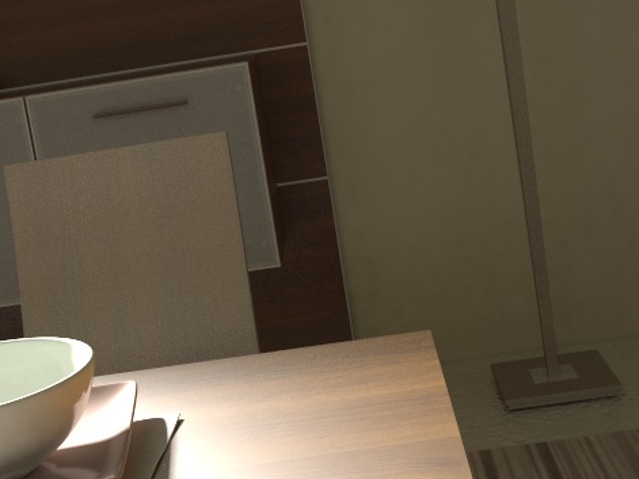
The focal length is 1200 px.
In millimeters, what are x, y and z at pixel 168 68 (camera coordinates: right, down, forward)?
(-433, -491, 3426)

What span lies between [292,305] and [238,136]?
68 cm

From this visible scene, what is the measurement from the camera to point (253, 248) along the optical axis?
3294 millimetres

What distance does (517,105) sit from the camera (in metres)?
3.25

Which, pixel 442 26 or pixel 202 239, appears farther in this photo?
pixel 442 26

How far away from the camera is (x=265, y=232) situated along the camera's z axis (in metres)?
3.28

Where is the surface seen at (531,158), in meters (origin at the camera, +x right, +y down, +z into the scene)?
(0.58, -0.22, 3.29)

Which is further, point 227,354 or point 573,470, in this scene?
point 573,470

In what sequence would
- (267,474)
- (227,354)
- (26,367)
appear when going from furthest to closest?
(227,354), (26,367), (267,474)

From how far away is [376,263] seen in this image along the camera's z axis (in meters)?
3.69

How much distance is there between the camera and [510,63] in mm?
3230

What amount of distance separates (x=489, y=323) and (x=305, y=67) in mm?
969

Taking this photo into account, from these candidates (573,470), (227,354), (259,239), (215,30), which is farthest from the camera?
(215,30)

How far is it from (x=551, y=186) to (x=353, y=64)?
0.70 metres

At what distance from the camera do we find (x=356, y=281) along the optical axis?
371 centimetres

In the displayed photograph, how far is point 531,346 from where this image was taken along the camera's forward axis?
3.75m

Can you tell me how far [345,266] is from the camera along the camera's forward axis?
12.1 ft

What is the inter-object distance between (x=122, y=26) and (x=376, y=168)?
0.87 meters

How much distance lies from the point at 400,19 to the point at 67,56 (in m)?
1.00

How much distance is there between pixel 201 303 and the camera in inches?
72.7

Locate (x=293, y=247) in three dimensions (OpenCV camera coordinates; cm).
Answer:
(-8, 2, 364)

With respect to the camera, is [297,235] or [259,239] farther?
[297,235]

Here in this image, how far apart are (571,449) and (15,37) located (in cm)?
195
